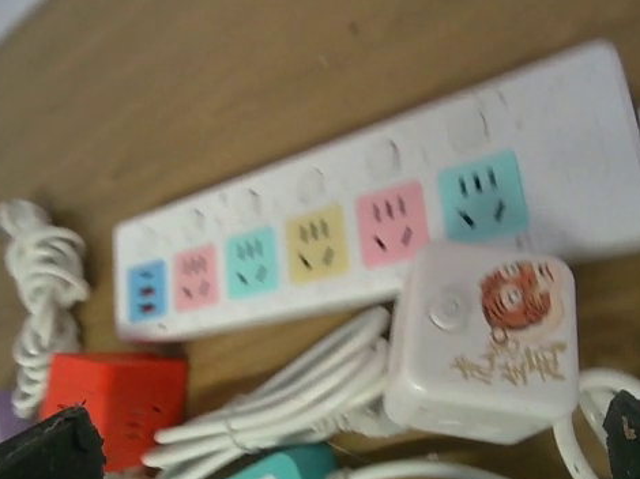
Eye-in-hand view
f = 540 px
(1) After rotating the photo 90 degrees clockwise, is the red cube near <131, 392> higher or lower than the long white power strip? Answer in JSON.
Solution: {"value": "higher"}
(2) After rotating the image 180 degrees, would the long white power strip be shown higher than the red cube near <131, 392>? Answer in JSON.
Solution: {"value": "no"}
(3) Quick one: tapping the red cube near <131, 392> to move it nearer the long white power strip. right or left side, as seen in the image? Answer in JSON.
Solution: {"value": "left"}
